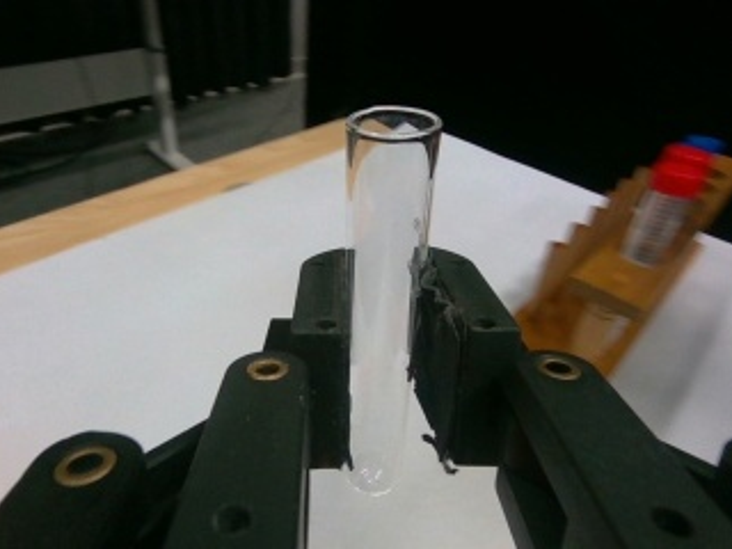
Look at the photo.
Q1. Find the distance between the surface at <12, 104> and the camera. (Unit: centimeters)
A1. Approx. 138.4 cm

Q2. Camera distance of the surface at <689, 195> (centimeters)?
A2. Approx. 24.2 cm

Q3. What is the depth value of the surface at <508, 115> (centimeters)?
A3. Approx. 107.7 cm

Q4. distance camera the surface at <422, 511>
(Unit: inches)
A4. Approx. 9.1 in

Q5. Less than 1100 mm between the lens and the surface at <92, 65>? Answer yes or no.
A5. No

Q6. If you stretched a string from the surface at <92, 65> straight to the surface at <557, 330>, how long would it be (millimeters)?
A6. Approx. 1677 mm

